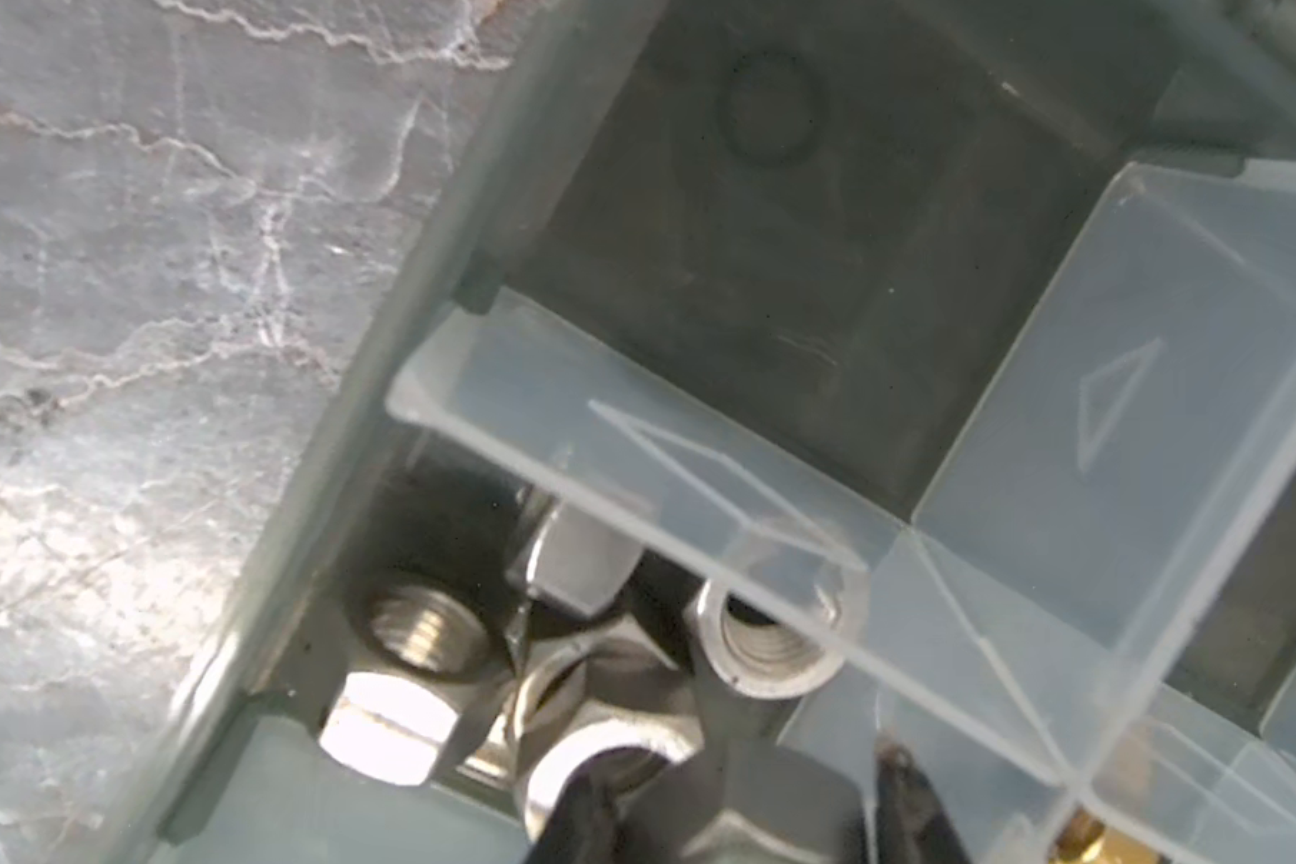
[request] will need to grip the silver nut at 424,687, how wide is it
[centimeters]
[reply] 1.9 centimeters
